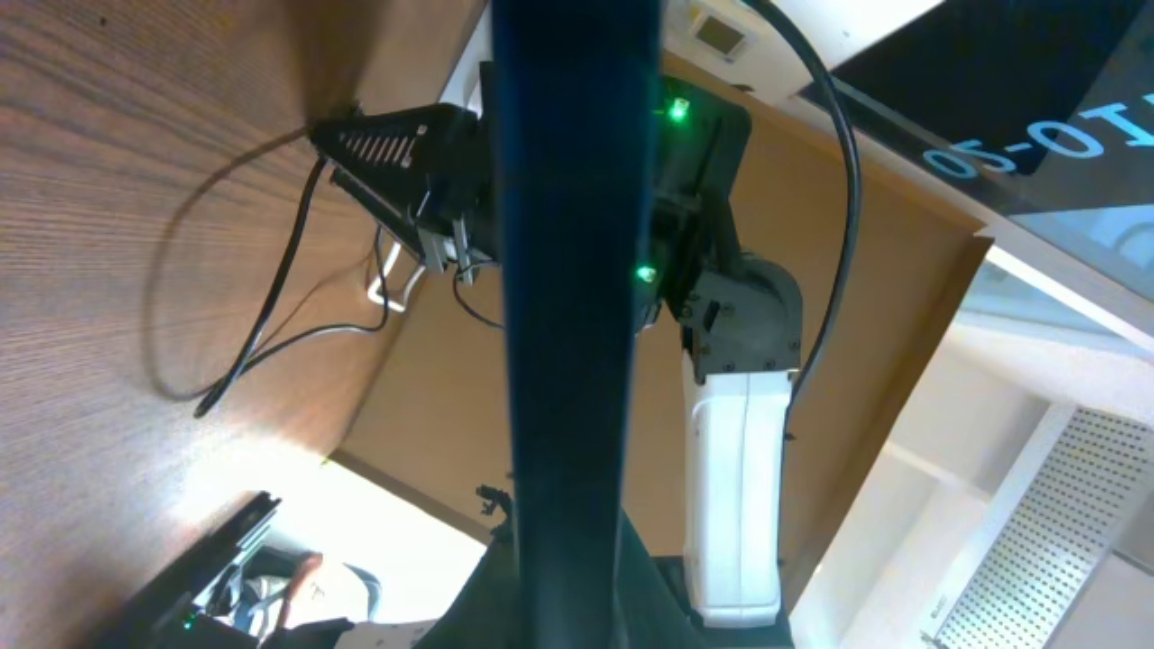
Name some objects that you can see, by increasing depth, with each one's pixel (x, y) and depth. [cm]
- black cable: [251, 354], 40.0 cm
- black sign: [1025, 107], 70.8 cm
- brown cardboard panel: [433, 420], 97.4 cm
- white perforated panel: [1100, 466], 191.9 cm

